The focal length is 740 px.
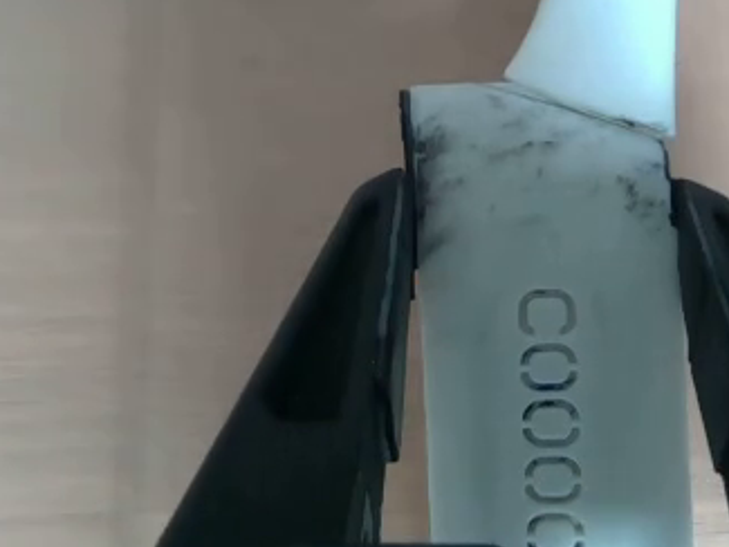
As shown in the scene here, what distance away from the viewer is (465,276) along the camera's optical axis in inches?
4.82

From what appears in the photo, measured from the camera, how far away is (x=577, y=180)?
0.119m

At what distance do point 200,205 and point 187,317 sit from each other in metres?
0.026

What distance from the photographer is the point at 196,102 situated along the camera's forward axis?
0.595 ft

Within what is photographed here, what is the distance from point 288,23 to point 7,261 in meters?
0.085

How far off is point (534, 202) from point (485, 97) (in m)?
0.021

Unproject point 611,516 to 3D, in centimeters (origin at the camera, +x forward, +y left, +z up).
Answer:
(11.7, -4.0, -4.0)

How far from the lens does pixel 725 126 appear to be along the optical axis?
0.166 m

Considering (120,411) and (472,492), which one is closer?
(472,492)

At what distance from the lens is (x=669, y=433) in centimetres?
11.7

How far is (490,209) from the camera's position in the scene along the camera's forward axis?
12.2 centimetres

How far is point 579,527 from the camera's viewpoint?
0.117m

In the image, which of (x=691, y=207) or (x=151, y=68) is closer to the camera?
(x=691, y=207)

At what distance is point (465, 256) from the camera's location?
0.123 meters

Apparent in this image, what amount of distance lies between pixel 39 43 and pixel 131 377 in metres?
0.083

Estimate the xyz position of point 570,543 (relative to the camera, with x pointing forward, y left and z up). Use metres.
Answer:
(0.117, -0.033, -0.044)

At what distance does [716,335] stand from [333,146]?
105mm

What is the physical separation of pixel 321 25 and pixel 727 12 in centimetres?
10.2

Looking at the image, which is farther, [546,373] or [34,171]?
[34,171]

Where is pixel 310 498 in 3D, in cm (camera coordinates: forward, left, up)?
(7.5, 0.5, -2.2)

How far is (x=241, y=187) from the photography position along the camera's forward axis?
17.9 centimetres
